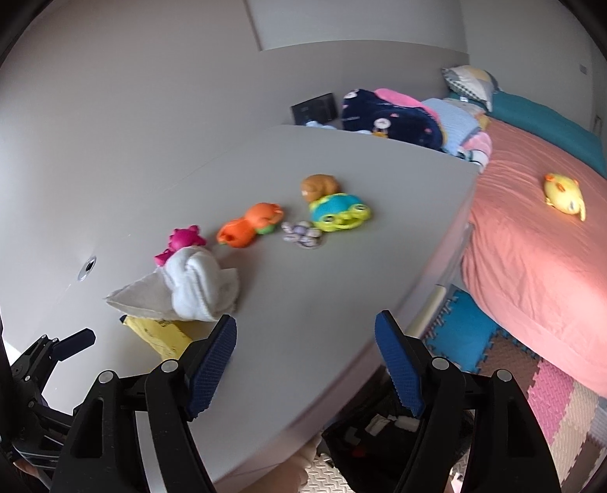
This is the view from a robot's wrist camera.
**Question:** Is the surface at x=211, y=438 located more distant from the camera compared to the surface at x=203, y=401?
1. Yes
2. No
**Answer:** 1.

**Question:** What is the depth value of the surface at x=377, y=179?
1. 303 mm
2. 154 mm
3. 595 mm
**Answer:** 1.

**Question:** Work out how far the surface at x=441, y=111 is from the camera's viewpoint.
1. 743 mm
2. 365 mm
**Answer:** 1.

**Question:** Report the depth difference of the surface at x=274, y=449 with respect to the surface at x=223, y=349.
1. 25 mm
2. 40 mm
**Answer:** 2.

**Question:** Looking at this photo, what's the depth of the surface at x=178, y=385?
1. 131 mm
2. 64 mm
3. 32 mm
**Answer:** 2.

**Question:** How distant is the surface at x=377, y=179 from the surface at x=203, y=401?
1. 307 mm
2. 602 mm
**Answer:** 1.

